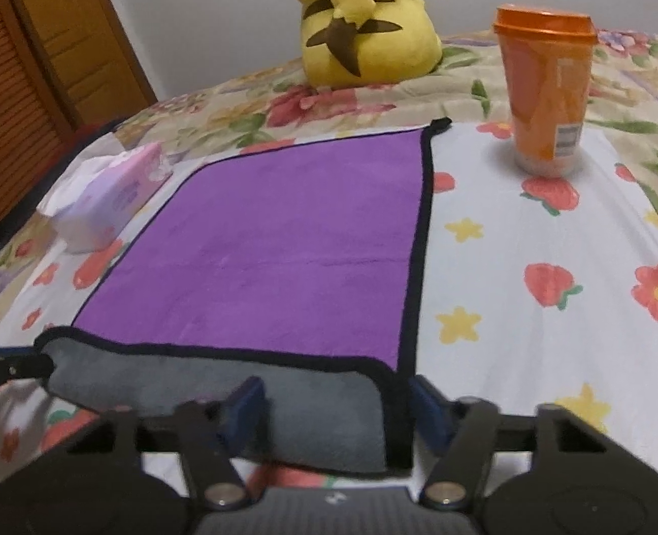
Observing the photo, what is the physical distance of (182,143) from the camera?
643 mm

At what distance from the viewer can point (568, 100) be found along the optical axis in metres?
0.210

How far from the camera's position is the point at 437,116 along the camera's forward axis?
1.394 feet

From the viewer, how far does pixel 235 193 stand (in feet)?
1.186

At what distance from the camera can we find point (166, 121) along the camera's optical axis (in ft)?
2.519

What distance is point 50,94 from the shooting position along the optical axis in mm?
707

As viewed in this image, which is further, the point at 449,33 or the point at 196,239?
the point at 449,33

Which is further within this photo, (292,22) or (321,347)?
(292,22)

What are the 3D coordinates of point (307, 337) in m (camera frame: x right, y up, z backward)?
(-0.012, -0.039, -0.206)

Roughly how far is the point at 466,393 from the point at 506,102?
40.3 centimetres

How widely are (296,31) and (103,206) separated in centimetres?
141.6

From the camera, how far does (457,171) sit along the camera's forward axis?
0.295 metres

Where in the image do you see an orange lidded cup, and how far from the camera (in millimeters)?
[546,89], 211 millimeters

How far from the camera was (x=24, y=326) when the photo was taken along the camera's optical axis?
321 millimetres

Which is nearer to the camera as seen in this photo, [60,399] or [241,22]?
[60,399]

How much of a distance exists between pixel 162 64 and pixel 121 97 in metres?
0.278

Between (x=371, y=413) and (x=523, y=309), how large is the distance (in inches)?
4.13

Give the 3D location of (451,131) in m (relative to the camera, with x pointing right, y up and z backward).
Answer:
(0.123, 0.140, -0.351)
